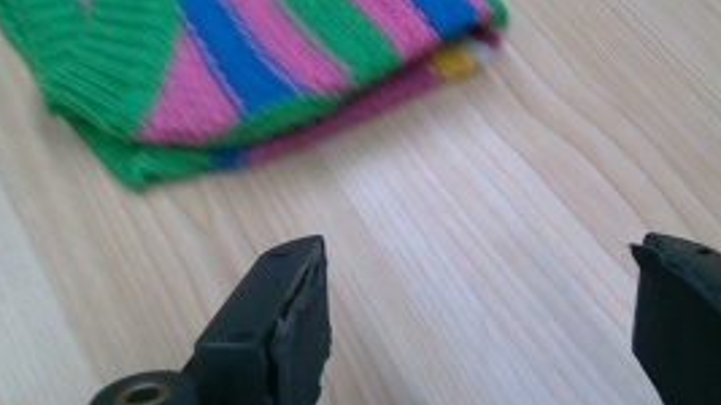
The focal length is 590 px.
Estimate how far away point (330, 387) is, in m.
0.147
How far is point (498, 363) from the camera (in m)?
0.157
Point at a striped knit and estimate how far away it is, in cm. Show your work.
Location: (222, 33)
Edge pixels: (20, 49), (490, 49)
Span in the image = 490 - 20 = 470 px
Physical span ≈ 14.3 cm
Distance from the camera = focal length · physical span / span in the image = 590 · 14.3 / 470 = 18.0 cm
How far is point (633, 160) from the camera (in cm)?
19.5
